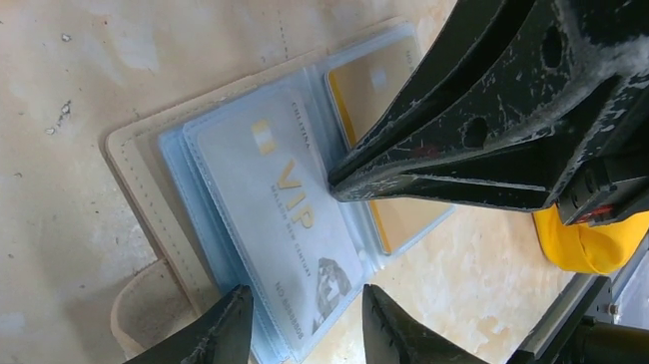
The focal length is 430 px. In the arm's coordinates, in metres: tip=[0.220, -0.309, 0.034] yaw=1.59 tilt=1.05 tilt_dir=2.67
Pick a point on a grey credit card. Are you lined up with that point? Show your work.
Grey credit card: at (285, 215)
Going straight down, the gripper lands at: (284, 291)
Offset right in the picture ≈ 0.000 m
Offset up in the picture ≈ 0.028 m
Picture right, in the arm's axes = (cos(yaw), sin(yaw)) = (cos(1.59), sin(1.59)) = (-0.019, 1.000)
Picture up, in the arm's axes = (-sin(yaw), cos(yaw)) = (-1.000, -0.019)
Move = offset right × picture right + offset up × picture up = 0.000 × (-0.019, 1.000) + 0.028 × (-1.000, -0.019) = (-0.028, -0.001) m
Goal = tip + move = (0.220, -0.309) + (-0.028, -0.001) = (0.192, -0.310) m
Distance to move = √((-0.028)² + (-0.001)²) = 0.028 m
Lined up (within 0.02 m)? 0.028 ≥ 0.02, so no
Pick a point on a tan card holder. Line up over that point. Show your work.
Tan card holder: at (136, 170)
Going straight down, the gripper lands at: (284, 291)
Offset right in the picture ≈ -0.051 m
Offset up in the picture ≈ 0.040 m
Picture right, in the arm's axes = (cos(yaw), sin(yaw)) = (cos(1.59), sin(1.59)) = (-0.019, 1.000)
Picture up, in the arm's axes = (-sin(yaw), cos(yaw)) = (-1.000, -0.019)
Move = offset right × picture right + offset up × picture up = -0.051 × (-0.019, 1.000) + 0.040 × (-1.000, -0.019) = (-0.039, -0.052) m
Goal = tip + move = (0.220, -0.309) + (-0.039, -0.052) = (0.181, -0.361) m
Distance to move = √((-0.039)² + (-0.052)²) = 0.065 m
Already lined up (within 0.02 m)? 0.065 ≥ 0.02, so no
